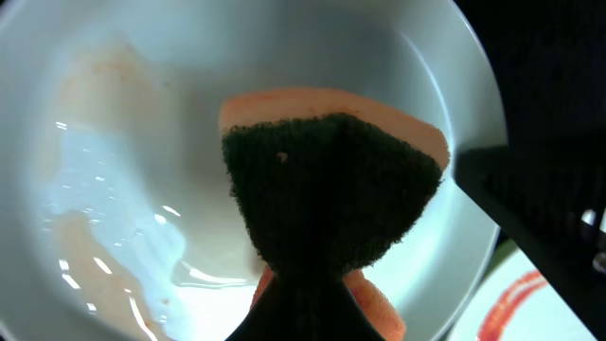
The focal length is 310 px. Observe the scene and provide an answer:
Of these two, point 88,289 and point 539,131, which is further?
point 539,131

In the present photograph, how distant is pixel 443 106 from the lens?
135 millimetres

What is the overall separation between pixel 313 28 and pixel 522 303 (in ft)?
0.565

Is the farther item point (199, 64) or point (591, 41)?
point (591, 41)

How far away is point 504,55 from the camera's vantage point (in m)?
0.138

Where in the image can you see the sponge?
(330, 189)

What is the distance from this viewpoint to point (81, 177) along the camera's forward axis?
0.362 feet

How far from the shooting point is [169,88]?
11.1 cm

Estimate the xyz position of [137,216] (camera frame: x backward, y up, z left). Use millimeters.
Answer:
(-117, -17, 64)

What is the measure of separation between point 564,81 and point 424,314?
0.133m

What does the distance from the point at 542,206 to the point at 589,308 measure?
3.5cm

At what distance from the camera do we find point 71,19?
99mm

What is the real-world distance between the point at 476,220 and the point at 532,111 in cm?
6.0

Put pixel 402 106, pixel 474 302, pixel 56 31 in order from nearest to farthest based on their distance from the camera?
pixel 56 31, pixel 402 106, pixel 474 302

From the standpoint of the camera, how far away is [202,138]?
11.7cm

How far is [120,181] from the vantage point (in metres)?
0.114

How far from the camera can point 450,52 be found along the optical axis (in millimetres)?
127

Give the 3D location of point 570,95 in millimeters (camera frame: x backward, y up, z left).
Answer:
(-150, 37, -131)
